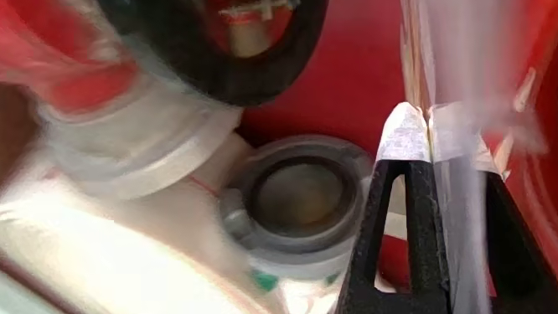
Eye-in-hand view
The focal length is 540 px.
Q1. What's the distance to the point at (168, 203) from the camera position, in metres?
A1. I'd say 0.346 metres.

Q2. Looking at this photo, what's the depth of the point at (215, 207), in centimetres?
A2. 35.8 centimetres or so.

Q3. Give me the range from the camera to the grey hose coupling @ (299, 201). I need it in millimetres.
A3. I'd estimate 357 millimetres.

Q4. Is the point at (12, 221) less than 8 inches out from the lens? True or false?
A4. False.

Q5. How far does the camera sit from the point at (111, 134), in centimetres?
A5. About 26.3 centimetres from the camera.

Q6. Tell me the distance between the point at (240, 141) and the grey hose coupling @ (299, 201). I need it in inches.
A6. Around 2.5 inches.

